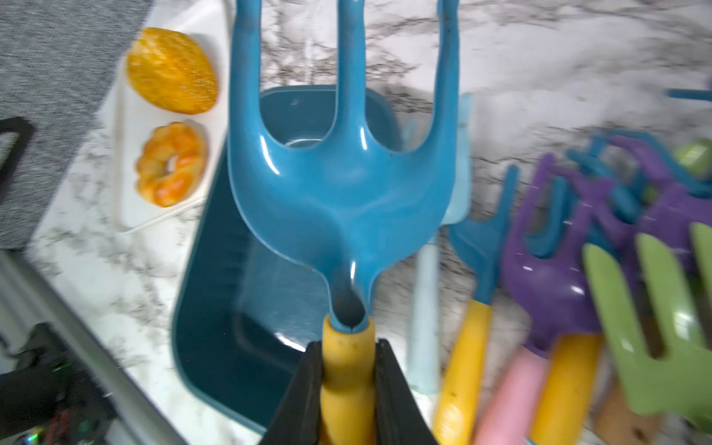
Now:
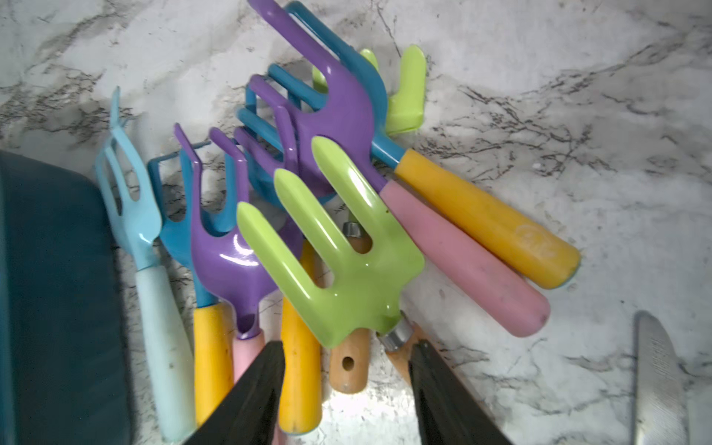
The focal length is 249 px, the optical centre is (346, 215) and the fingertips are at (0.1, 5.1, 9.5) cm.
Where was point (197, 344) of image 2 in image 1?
[470, 330]
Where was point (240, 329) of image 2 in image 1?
[536, 345]
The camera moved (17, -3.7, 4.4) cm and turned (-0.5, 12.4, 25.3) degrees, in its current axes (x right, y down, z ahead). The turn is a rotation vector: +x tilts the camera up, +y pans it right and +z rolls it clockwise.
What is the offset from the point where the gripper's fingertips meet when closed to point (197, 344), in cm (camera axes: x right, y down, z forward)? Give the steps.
In image 1: (470, 330)
Lens distortion: small
Without the rotation = (470, 330) rotated by (0.5, -12.4, -25.3) degrees = (442, 270)
Shift in x = 442 - 197 = 245 px
Pixels from centre = 442 - 346 = 96 px
Depth = (focal length * move right - pixels from centre * move ahead) / shift = (249 * 17 - 96 * 4.4) / 245 = (4233 - 422.4) / 245 = 3810.6 / 245 = 15.6 cm
Right of the camera ~ -9.4 cm
Down from the camera ~ 7.5 cm
From the fingertips = (right, down, depth) - fingertips = (-9.4, 7.5, 15.6) - (0.1, 5.1, 9.5) = (-9.5, 2.4, 6.1) cm
Would closing now pinch that exact spot? no
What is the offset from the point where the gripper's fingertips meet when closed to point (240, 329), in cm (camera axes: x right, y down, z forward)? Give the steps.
In image 1: (536, 345)
Lens distortion: small
Without the rotation = (536, 345) rotated by (0.5, -12.4, -25.3) degrees = (492, 255)
Shift in x = 492 - 240 = 252 px
Pixels from centre = 492 - 346 = 146 px
Depth = (focal length * move right - pixels from centre * move ahead) / shift = (249 * 17 - 146 * 4.4) / 252 = (4233 - 642.4) / 252 = 3590.6 / 252 = 14.2 cm
Right of the camera ~ -6.1 cm
Down from the camera ~ 6.0 cm
From the fingertips = (right, down, depth) - fingertips = (-6.1, 6.0, 14.2) - (0.1, 5.1, 9.5) = (-6.2, 0.9, 4.7) cm
Would closing now pinch that exact spot? no
